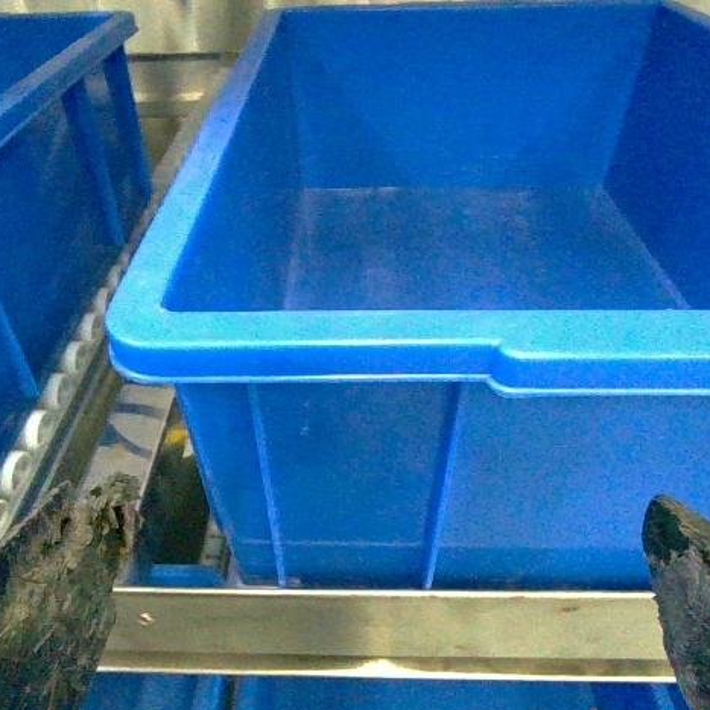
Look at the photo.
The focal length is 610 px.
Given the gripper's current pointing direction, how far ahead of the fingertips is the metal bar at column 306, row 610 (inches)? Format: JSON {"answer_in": 4.2}
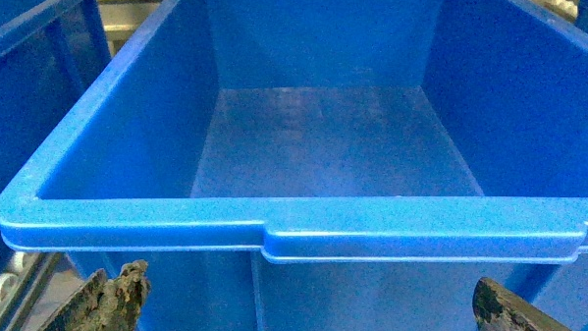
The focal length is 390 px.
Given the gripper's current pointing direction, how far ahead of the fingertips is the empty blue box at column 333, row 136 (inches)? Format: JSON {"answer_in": 16.1}
